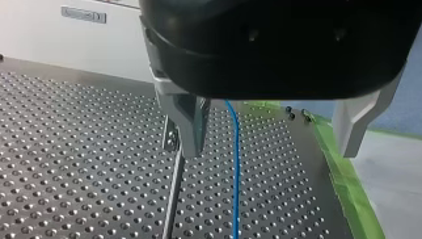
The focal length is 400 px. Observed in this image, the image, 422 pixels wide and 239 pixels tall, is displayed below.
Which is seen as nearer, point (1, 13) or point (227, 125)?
point (227, 125)

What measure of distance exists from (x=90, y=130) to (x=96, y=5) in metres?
0.676

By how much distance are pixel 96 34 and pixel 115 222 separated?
855mm

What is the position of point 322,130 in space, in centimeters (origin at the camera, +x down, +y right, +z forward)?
(1.9, 19.2, 67.1)

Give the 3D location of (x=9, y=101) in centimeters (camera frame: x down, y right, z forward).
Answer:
(-2.3, -27.0, 56.0)

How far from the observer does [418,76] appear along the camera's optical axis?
0.939 m

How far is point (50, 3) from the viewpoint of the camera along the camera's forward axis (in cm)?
110.2

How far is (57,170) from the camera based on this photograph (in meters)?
0.440

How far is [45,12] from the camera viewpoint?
1111 mm

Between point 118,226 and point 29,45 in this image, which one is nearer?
point 118,226

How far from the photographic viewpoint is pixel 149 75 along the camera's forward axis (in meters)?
1.189

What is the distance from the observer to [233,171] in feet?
1.646

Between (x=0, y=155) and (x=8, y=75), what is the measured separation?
22.9cm

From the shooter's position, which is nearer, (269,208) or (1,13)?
(269,208)

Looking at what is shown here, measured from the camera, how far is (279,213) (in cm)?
43.9

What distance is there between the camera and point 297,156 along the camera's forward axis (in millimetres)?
569

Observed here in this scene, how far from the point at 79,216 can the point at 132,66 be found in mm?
837
